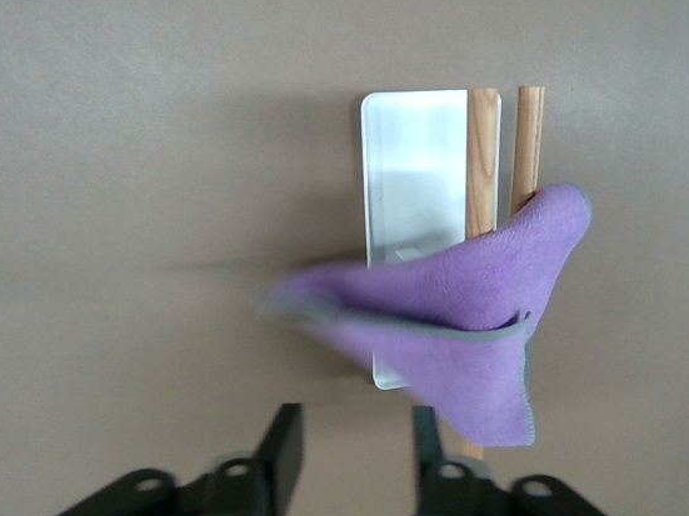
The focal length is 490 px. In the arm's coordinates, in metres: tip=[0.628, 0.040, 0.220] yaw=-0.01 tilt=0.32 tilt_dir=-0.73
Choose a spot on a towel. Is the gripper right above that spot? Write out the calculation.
Towel: pixel (464, 319)
Going straight down, the gripper lands at: (308, 286)
Gap right in the picture ≈ 0.075 m
Gap up in the picture ≈ 0.004 m
Picture right, in the arm's axes = (cos(yaw), sin(yaw)) = (cos(-0.01), sin(-0.01)) = (1.000, -0.010)
Picture up, in the arm's axes = (-sin(yaw), cos(yaw)) = (0.010, 1.000)
Move = gap right × picture right + gap up × picture up = 0.075 × (1.000, -0.010) + 0.004 × (0.010, 1.000) = (0.075, 0.003) m
Target = tip + move = (0.628, 0.040) + (0.075, 0.003) = (0.703, 0.043) m
Length of the move = √(0.075² + 0.003²) = 0.075 m
Lined up (within 0.02 m)? 0.075 ≥ 0.02, so no
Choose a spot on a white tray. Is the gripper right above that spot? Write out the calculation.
White tray: pixel (414, 183)
Going straight down, the gripper lands at: (308, 286)
Gap right in the picture ≈ 0.087 m
Gap up in the picture ≈ 0.061 m
Picture right, in the arm's axes = (cos(yaw), sin(yaw)) = (cos(-0.01), sin(-0.01)) = (1.000, -0.010)
Picture up, in the arm's axes = (-sin(yaw), cos(yaw)) = (0.010, 1.000)
Move = gap right × picture right + gap up × picture up = 0.087 × (1.000, -0.010) + 0.061 × (0.010, 1.000) = (0.088, 0.060) m
Target = tip + move = (0.628, 0.040) + (0.088, 0.060) = (0.716, 0.100) m
Length of the move = √(0.088² + 0.060²) = 0.107 m
Lined up (within 0.02 m)? 0.107 ≥ 0.02, so no
